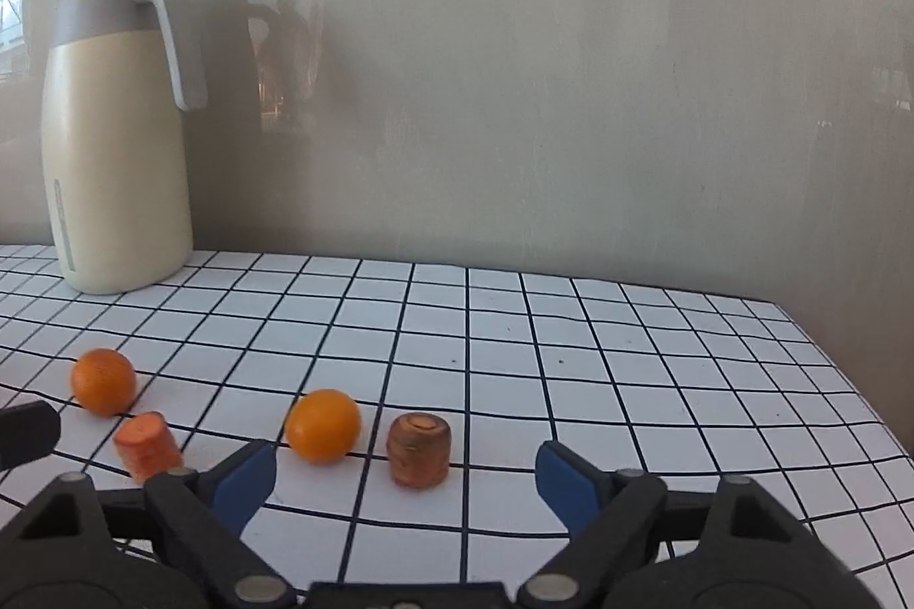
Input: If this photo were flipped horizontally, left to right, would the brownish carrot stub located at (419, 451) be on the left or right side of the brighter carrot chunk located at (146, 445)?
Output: Left
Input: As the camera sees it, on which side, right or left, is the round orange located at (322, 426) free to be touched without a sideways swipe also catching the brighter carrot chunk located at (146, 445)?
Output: Right
